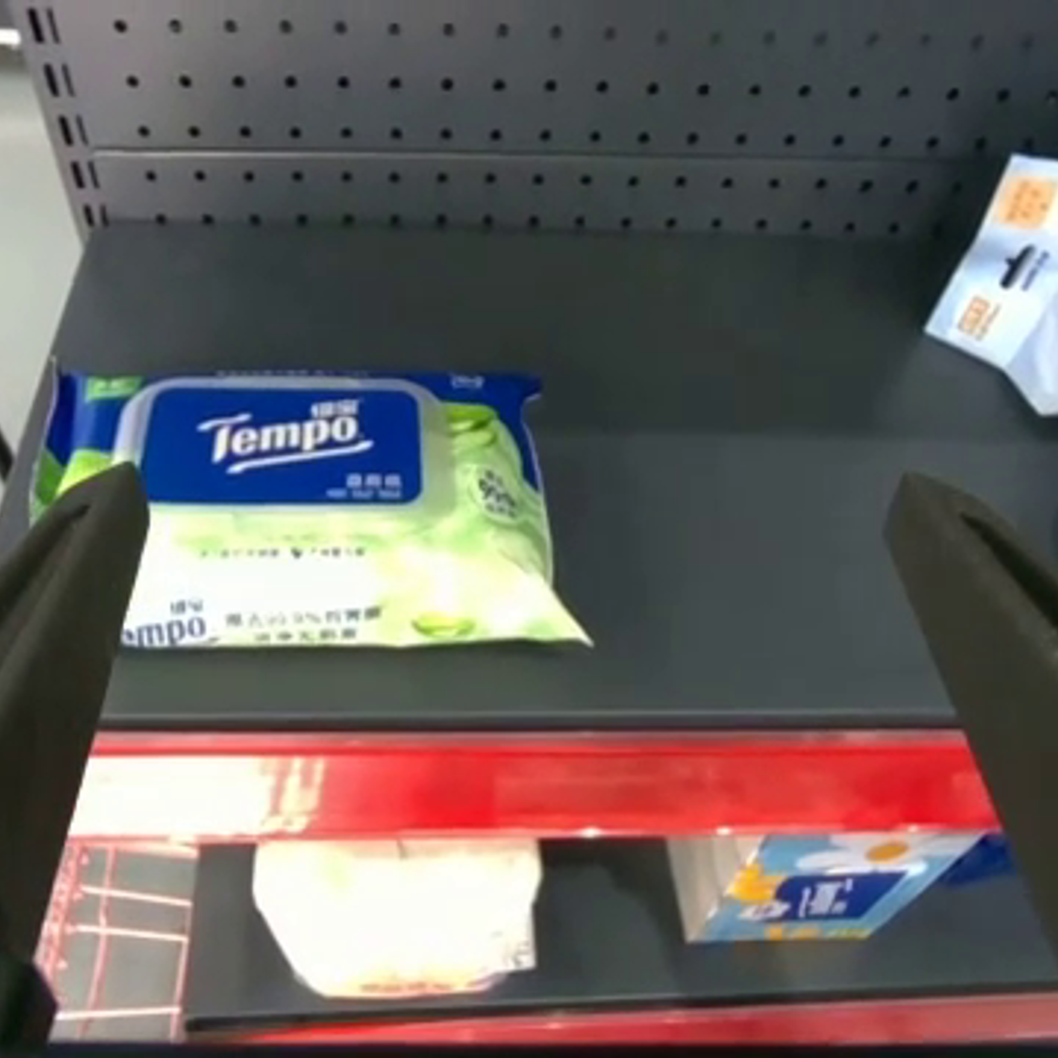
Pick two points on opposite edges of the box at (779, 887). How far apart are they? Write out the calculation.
Actual size ~ 15.4 cm
Edge pixels: (678, 890), (930, 884)
Apparent size = sqrt((930 - 678)**2 + (890 - 884)**2) = 252 px
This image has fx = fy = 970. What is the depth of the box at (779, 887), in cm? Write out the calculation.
Distance from the camera = focal length * actual size / apparent size = 970 * 15.4 / 252 = 59.3 cm
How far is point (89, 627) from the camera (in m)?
0.110
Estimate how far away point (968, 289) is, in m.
0.441
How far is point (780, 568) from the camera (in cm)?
37.7
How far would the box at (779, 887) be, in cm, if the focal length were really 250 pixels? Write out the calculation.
Distance from the camera = focal length * actual size / apparent size = 250 * 15.4 / 252 = 15.3 cm
